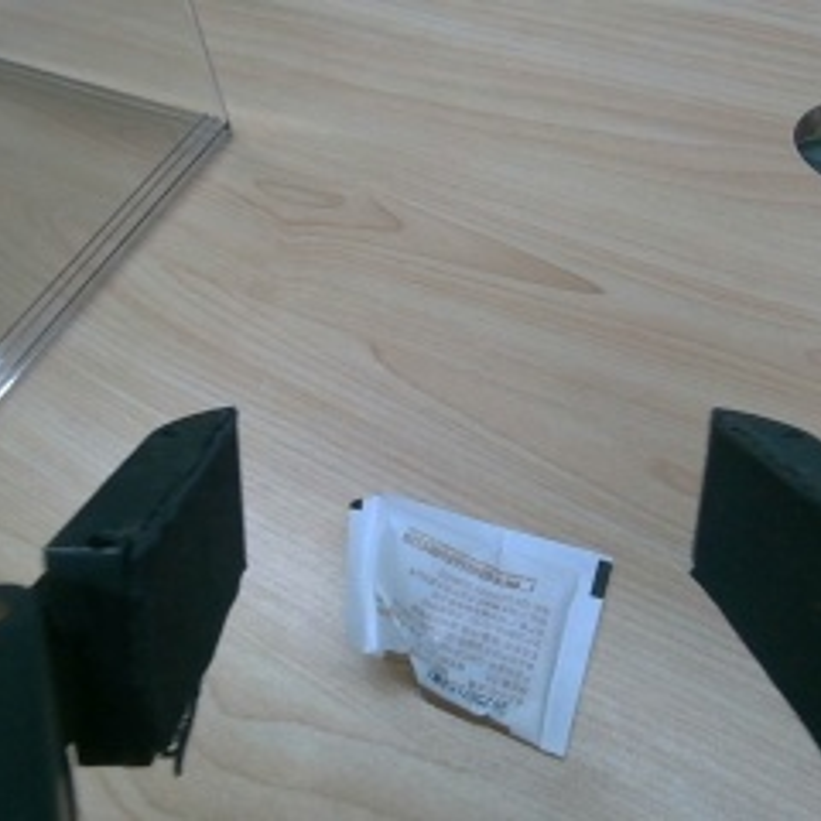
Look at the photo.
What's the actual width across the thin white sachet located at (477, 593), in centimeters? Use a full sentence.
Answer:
Measured across, the thin white sachet located at (477, 593) comes to 5.9cm.
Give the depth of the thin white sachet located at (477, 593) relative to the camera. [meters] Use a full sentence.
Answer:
The range from the camera to the thin white sachet located at (477, 593) is 0.180m.
